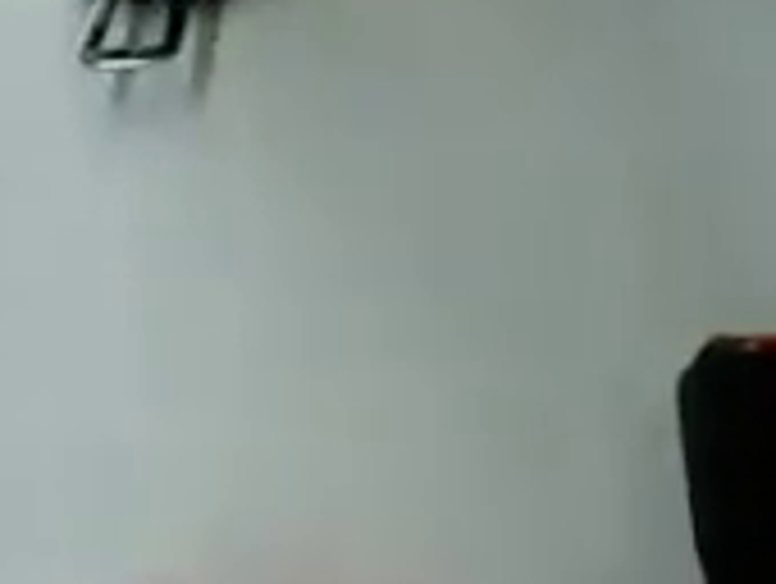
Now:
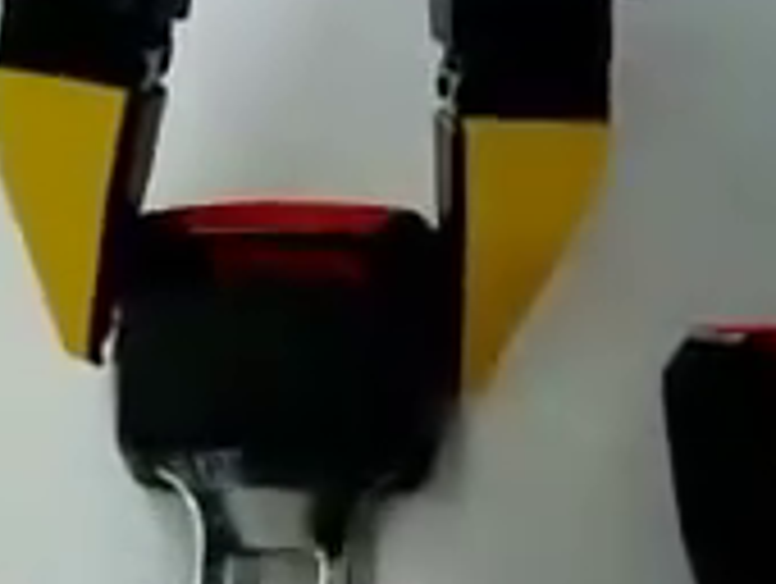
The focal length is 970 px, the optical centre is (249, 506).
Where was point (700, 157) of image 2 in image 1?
[718, 162]
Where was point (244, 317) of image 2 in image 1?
moved
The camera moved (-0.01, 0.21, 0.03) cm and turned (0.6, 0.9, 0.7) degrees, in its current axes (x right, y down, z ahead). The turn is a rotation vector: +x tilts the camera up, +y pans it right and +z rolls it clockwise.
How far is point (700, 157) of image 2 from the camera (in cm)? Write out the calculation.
Match in image 1: (718, 162)
Lens distortion: too large to triangulate
Estimated depth ~ 17.4 cm
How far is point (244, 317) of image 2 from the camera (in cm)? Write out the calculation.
Match in image 1: it moved, so can't triangulate
Estimated depth ~ 14.0 cm
